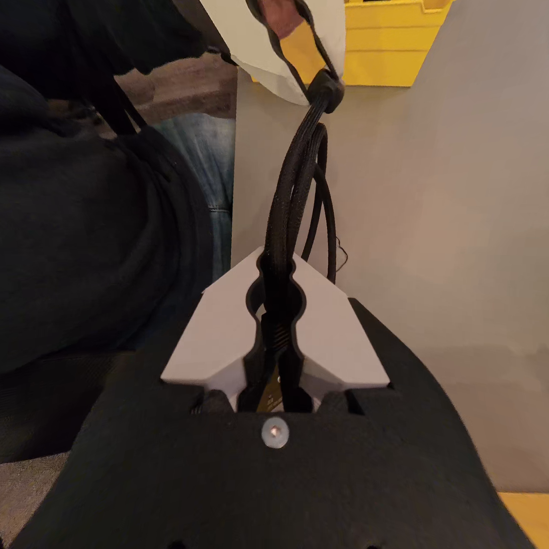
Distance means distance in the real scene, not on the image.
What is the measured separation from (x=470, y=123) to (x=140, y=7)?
0.42 metres

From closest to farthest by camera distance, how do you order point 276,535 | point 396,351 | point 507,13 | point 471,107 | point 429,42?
1. point 276,535
2. point 396,351
3. point 429,42
4. point 471,107
5. point 507,13

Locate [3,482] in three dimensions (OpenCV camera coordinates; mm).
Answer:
(-1206, 928, 1026)

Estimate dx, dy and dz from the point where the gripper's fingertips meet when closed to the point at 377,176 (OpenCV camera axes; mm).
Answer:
(143, -122, 170)

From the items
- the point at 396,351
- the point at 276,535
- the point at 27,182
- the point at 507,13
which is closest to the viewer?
the point at 276,535

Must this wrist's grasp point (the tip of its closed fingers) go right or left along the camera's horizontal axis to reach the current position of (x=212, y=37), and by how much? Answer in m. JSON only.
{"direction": "left", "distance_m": 0.038}

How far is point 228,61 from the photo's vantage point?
0.55 metres

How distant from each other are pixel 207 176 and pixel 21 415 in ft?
1.24

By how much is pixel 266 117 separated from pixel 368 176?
0.20 meters

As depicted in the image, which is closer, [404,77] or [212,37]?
[212,37]

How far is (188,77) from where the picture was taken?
150.5 cm

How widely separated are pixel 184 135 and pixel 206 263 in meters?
0.24

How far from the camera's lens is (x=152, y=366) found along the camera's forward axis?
0.07m

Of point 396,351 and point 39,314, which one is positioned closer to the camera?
point 396,351

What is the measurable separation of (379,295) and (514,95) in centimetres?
35.0

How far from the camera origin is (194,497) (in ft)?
0.13

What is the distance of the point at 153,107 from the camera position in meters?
1.48

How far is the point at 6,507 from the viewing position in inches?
39.12

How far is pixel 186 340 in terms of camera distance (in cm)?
7.5

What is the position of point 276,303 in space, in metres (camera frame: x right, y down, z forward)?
(0.001, 0.015, 0.116)

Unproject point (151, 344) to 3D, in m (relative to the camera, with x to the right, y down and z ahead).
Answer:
(-0.040, 0.023, 0.074)

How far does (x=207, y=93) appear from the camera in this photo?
56.53 inches

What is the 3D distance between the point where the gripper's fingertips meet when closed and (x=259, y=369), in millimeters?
89

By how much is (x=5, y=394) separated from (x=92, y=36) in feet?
1.34

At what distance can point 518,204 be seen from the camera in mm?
281

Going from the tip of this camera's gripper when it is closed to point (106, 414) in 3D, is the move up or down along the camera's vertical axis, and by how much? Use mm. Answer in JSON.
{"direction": "down", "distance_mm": 49}

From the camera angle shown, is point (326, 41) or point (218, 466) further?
point (326, 41)
